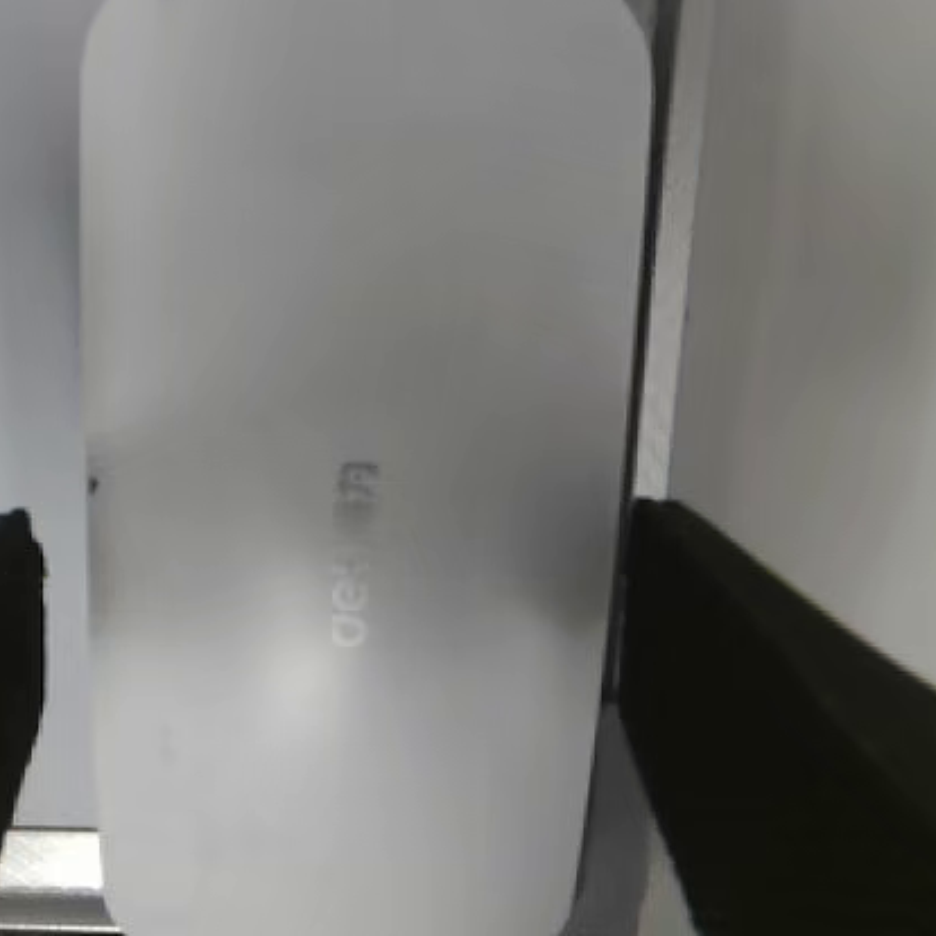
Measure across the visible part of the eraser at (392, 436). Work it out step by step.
Real span ~ 6.4 cm
Edges: (84, 436), (625, 436)
Apparent span = 625 - 84 = 541 px
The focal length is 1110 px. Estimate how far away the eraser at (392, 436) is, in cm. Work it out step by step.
Distance from the camera = focal length * real span / apparent span = 1110 * 6.4 / 541 = 13.1 cm
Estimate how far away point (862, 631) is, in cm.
17.2
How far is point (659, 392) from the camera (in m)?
0.157
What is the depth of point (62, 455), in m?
0.160
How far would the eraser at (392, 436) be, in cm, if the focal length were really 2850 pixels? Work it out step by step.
Distance from the camera = focal length * real span / apparent span = 2850 * 6.4 / 541 = 33.7 cm
